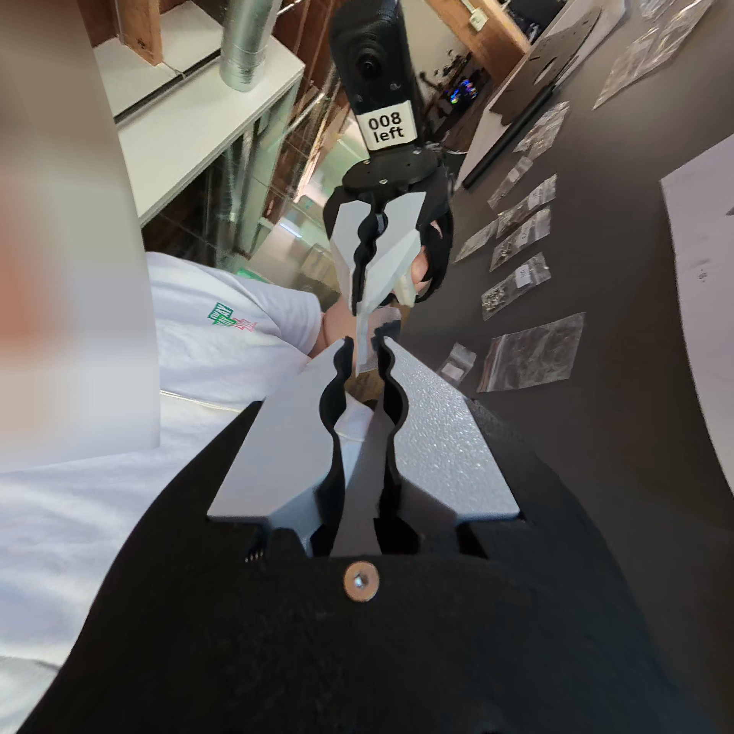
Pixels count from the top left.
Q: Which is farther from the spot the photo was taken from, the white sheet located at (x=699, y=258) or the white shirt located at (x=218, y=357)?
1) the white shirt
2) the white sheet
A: 1
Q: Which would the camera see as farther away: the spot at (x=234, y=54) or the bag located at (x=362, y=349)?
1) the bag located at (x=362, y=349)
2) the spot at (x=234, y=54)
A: 2
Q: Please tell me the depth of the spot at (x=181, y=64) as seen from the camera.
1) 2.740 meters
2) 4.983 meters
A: 1
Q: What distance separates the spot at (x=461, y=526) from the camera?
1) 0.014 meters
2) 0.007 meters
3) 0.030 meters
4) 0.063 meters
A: 4
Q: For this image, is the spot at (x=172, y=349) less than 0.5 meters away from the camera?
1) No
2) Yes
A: 2
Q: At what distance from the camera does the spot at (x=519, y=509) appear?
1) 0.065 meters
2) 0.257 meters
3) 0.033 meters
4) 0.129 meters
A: 1
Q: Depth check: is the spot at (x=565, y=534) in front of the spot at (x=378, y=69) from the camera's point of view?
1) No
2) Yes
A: 2
